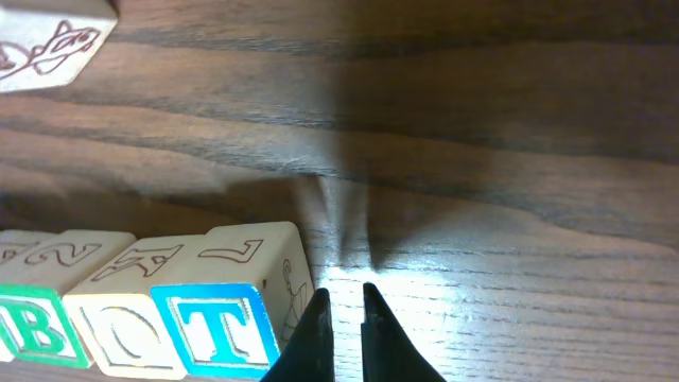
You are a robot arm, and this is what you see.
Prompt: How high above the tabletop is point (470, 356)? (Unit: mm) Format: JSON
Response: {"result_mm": 0}

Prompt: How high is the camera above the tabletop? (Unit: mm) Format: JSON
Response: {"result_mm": 88}

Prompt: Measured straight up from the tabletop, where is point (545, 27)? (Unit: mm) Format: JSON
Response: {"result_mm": 0}

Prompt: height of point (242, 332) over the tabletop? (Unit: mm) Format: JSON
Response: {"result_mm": 31}

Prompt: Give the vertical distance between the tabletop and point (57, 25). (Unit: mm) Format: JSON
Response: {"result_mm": 17}

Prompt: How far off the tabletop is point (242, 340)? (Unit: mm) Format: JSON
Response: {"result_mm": 31}

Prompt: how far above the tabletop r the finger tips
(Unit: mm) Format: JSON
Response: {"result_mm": 15}

